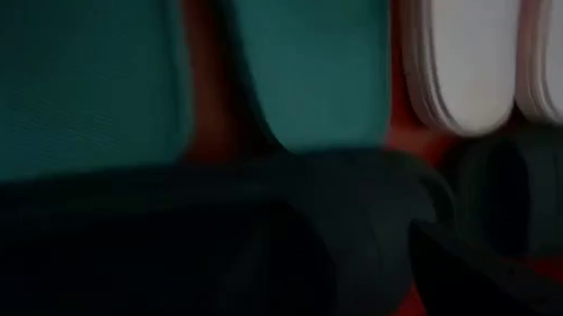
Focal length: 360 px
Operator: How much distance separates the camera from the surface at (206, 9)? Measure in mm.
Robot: 157
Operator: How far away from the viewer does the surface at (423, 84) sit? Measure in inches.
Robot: 8.1
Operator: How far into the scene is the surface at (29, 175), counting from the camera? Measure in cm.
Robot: 12.3
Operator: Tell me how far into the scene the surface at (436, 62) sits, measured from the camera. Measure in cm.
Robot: 19.6
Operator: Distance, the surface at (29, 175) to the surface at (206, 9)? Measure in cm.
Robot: 9.2
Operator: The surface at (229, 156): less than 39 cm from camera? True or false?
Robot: True.
